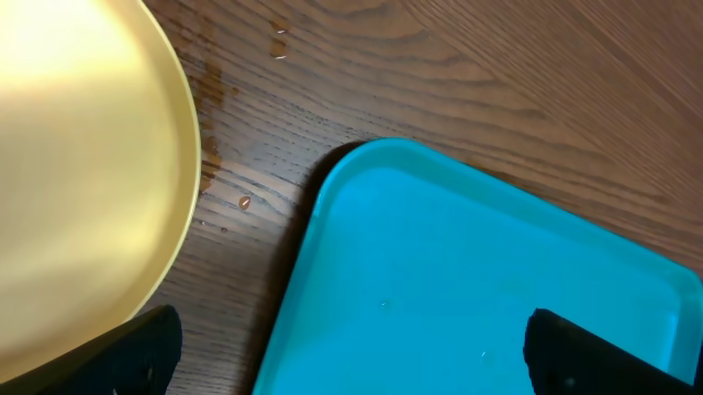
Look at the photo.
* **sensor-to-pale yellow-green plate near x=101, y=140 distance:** 154mm
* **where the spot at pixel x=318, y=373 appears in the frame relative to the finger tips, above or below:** below
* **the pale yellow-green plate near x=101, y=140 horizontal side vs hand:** left
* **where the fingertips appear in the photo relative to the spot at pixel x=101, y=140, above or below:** below
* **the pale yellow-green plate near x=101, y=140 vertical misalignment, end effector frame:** up: 27mm
